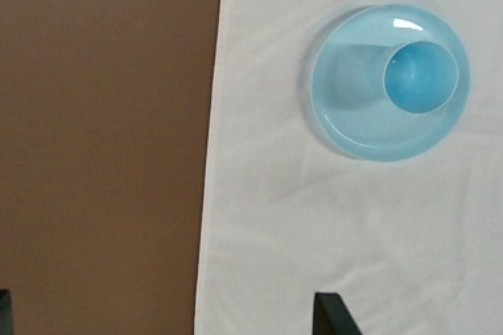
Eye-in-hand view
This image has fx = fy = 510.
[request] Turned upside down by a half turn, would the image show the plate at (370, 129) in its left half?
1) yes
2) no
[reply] 1)
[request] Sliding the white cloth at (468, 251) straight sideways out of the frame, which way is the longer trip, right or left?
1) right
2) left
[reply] 2)
